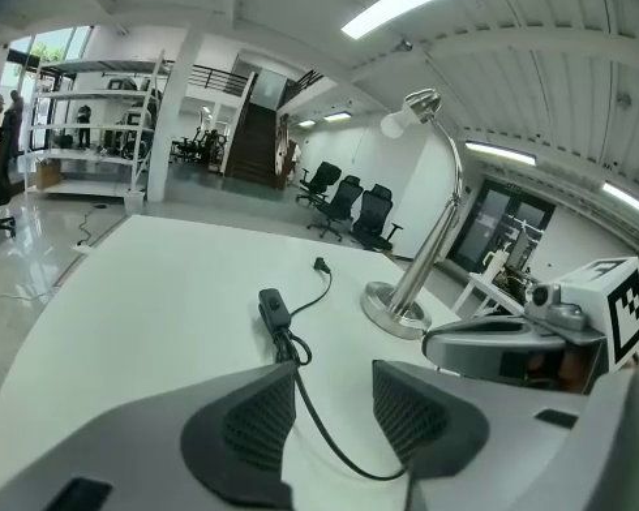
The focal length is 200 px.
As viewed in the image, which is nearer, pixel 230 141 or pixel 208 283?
pixel 208 283

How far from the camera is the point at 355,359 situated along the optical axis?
24.3cm

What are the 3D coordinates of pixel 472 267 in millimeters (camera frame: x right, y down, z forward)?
(3719, 255, 4007)

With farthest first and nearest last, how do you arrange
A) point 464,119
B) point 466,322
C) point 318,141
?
point 318,141
point 464,119
point 466,322

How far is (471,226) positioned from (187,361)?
557.4 cm

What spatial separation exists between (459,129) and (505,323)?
4.32 m

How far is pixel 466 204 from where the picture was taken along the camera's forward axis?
393.9cm

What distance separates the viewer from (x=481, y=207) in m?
3.87

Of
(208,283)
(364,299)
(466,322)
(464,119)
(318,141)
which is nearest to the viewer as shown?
(466,322)

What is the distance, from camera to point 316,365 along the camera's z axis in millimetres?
218

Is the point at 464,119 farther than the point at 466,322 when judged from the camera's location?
Yes

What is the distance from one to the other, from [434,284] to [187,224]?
371.4 centimetres

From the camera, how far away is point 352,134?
4271 mm

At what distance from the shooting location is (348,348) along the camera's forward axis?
25.8 cm

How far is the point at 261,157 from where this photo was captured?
5.05 m

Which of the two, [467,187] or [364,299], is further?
[467,187]

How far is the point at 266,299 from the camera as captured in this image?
24.8cm

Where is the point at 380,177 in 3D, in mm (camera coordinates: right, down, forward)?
(1130, -1483, 3508)

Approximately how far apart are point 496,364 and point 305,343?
0.641 ft

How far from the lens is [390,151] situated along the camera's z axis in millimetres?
3330

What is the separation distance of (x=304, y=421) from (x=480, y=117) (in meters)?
3.90

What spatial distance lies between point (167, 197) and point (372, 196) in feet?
10.20

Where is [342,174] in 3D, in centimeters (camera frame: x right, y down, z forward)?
(52.3, -193.3, 446.7)
